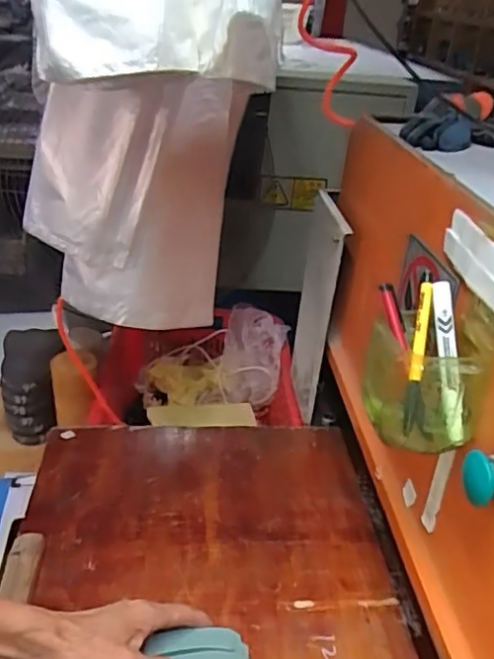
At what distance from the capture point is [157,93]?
1.888 ft

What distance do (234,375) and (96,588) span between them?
2.025 feet

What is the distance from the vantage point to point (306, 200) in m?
1.417

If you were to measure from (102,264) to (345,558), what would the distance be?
0.435 m

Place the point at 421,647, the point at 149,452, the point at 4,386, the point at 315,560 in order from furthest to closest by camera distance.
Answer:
1. the point at 4,386
2. the point at 149,452
3. the point at 315,560
4. the point at 421,647

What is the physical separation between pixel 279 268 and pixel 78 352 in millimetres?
612

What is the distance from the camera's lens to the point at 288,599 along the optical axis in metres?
0.634

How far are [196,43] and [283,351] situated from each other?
0.771 meters

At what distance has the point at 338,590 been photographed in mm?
648

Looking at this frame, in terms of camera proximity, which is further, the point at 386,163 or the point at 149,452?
the point at 149,452

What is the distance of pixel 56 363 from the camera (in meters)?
1.021

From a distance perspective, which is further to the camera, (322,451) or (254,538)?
(322,451)

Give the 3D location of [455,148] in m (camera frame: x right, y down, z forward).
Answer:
(0.240, -0.208, 0.697)

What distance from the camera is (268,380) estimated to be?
1.148 meters

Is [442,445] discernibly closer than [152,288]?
Yes

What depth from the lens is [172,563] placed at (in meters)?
0.668

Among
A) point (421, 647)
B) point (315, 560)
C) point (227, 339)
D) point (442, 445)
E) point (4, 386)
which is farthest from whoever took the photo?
point (227, 339)

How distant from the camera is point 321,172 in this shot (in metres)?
1.463

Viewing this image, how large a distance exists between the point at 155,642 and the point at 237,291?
1061mm

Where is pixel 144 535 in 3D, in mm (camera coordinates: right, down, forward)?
(-121, 242, 691)

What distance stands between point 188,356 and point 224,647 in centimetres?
81.0

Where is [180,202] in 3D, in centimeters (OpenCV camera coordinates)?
(-7.5, -14.3, 66.8)

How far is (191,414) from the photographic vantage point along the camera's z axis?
1149 mm
